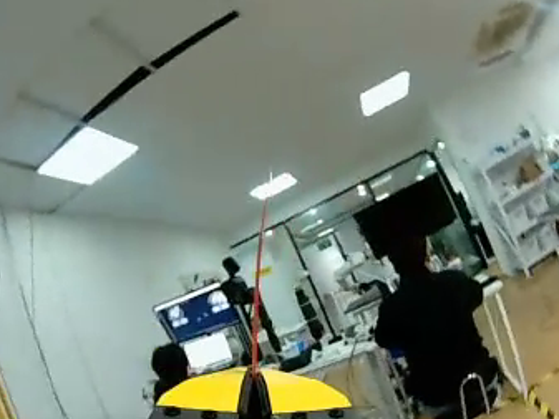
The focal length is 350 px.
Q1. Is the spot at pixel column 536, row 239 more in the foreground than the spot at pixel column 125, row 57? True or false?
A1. False.

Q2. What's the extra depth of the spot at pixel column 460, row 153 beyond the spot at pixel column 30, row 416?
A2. 2.70 m.

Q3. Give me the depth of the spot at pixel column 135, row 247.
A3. 3.82 m.

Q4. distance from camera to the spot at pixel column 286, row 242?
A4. 5.58 m.

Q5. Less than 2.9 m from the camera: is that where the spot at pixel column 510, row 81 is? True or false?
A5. False.

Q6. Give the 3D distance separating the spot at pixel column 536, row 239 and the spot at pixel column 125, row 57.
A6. 4.66 m.

